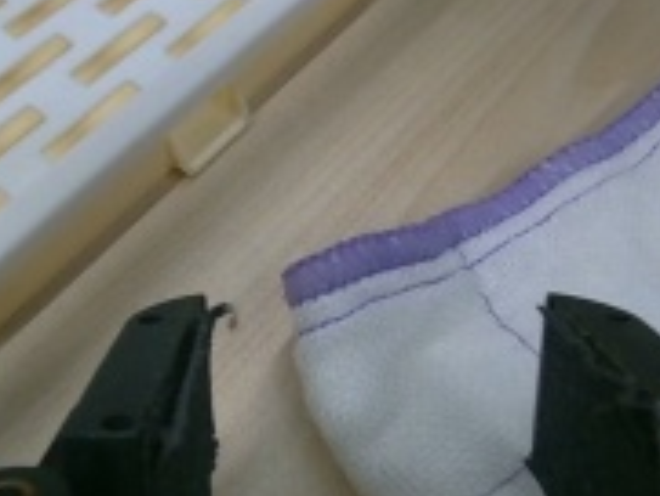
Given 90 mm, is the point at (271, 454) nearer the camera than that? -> no
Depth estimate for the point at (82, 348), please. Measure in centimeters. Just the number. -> 12.9
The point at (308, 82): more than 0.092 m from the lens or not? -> yes
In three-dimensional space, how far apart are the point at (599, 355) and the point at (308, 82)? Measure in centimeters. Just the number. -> 10.1
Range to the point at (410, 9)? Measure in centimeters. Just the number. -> 18.1
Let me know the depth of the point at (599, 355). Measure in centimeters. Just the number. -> 8.1
